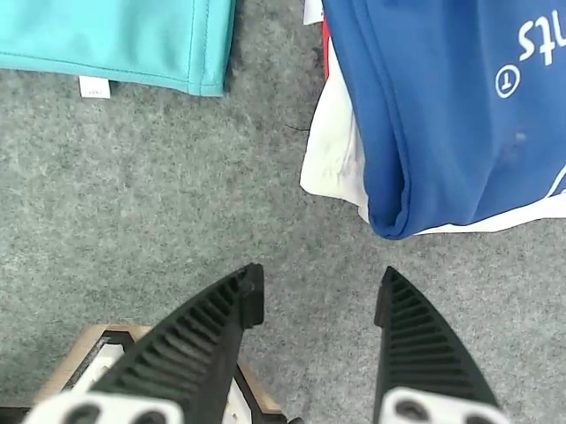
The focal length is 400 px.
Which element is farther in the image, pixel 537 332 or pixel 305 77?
pixel 537 332

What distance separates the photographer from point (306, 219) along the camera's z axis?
9.13 inches

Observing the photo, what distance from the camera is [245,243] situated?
9.03 inches

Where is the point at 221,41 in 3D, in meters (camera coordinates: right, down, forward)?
(-0.034, -0.083, 0.195)

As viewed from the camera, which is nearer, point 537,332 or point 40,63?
point 40,63

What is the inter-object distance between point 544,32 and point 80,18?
19.9 centimetres

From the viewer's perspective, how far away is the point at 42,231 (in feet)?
0.698

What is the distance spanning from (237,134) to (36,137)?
0.333 ft

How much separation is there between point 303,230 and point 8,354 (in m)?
0.181

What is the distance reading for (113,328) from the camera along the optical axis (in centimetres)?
22.9

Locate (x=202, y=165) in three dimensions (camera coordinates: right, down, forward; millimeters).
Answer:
(-48, -26, 218)

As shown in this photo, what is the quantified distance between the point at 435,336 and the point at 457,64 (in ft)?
0.325

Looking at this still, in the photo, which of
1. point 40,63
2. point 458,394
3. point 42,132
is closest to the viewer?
point 458,394

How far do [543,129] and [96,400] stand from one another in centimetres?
18.0

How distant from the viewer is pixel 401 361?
90mm

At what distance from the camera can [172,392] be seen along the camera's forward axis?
0.080 metres

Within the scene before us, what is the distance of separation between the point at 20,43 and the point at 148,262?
122 millimetres

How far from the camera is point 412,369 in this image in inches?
3.42

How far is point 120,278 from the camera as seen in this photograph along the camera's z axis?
0.733 ft

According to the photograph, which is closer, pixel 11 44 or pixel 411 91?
pixel 411 91

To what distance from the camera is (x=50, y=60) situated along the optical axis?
18.1 cm

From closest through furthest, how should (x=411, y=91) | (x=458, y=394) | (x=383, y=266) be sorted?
(x=458, y=394) → (x=411, y=91) → (x=383, y=266)

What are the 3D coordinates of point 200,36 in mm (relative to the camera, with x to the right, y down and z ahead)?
(-44, -85, 193)
